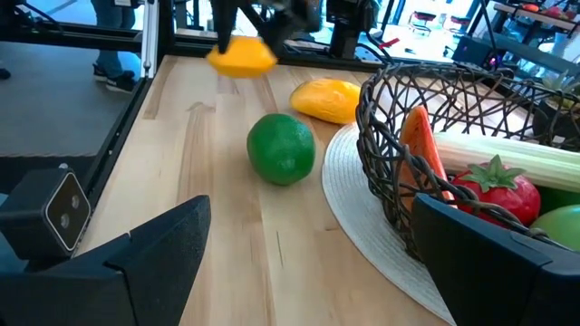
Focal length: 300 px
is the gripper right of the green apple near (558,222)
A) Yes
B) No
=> B
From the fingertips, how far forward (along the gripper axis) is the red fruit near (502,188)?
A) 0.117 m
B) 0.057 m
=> A
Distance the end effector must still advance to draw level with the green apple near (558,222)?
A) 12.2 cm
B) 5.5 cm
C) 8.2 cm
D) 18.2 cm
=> C
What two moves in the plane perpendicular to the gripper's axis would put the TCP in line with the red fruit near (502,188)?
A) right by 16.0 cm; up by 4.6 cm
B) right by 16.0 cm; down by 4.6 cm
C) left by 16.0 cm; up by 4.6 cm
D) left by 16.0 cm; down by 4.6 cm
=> B
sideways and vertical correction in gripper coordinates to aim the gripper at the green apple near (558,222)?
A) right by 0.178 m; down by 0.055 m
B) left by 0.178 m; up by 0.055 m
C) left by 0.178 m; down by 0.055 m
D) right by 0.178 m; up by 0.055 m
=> A
